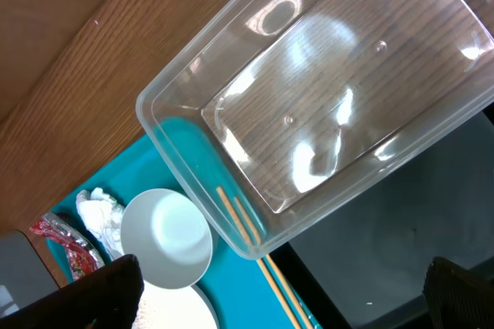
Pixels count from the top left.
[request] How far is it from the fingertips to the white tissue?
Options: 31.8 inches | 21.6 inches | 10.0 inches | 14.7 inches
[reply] 14.7 inches
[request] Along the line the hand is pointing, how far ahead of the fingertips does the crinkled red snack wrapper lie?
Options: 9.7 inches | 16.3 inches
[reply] 9.7 inches
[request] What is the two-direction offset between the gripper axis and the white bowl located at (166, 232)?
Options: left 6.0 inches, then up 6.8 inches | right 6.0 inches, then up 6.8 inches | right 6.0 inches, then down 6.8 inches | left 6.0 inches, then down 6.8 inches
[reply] left 6.0 inches, then down 6.8 inches
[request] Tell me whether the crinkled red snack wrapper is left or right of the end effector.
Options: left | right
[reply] left
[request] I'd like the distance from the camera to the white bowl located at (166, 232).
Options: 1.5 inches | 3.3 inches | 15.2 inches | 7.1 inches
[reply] 15.2 inches
